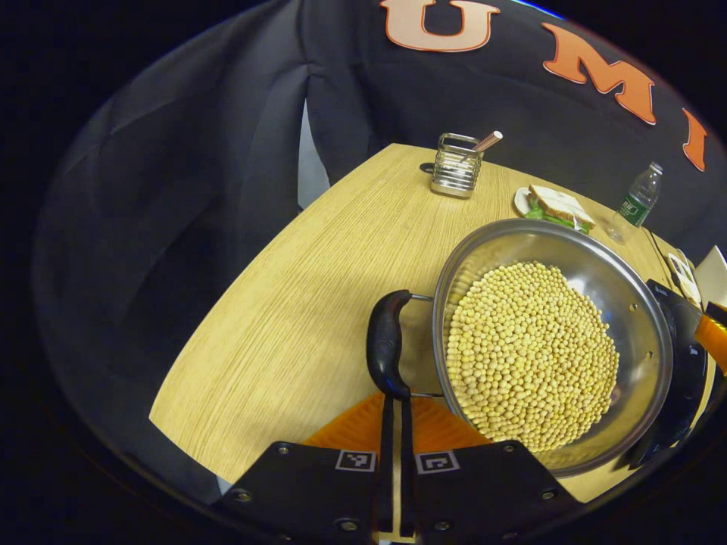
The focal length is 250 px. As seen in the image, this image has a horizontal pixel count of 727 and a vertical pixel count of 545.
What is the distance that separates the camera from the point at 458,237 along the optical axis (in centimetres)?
30.1

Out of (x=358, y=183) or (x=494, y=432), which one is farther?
(x=358, y=183)

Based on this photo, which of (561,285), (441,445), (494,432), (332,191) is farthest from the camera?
(332,191)

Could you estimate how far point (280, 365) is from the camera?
18.2cm

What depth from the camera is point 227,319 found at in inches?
8.26

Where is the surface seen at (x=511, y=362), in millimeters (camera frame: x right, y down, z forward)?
(124, 87, 165)

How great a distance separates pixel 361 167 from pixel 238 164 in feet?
1.147

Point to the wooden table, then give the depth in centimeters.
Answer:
[286,325], 20.9 centimeters

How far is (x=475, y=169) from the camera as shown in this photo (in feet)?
1.108

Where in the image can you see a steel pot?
[631,299]

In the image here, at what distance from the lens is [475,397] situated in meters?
0.148

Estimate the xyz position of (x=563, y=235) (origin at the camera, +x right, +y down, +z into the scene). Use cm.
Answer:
(23.0, -5.1, 20.8)

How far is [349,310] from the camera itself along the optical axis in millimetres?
222

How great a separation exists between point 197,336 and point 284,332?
0.323 feet

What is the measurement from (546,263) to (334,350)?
26.0 cm

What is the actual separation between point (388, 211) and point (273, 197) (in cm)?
47.6

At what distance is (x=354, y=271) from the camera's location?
0.843ft

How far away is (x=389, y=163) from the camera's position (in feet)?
1.561

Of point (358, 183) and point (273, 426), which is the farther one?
point (358, 183)
